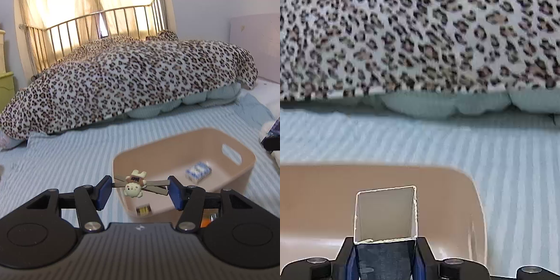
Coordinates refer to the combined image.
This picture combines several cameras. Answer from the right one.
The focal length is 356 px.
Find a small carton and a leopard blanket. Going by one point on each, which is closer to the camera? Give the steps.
Small carton: pixel (387, 235), depth ≈ 11.8 cm
Leopard blanket: pixel (436, 21), depth ≈ 66.4 cm
Depths: 11.8 < 66.4
Answer: small carton
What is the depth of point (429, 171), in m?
0.41
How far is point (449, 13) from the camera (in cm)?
65.2
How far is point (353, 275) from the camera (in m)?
0.10
